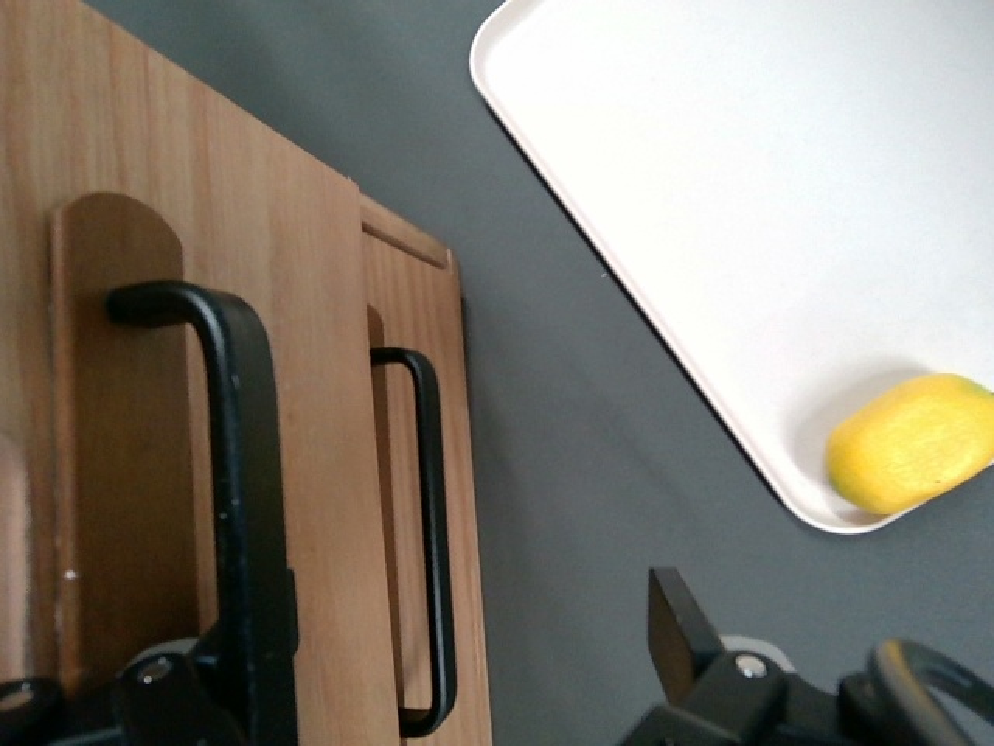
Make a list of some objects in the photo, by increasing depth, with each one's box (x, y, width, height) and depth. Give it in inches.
- wooden cabinet: [0, 0, 491, 746], 8.8 in
- yellow lemon: [826, 373, 168, 141], 10.8 in
- white tray: [471, 0, 523, 533], 13.1 in

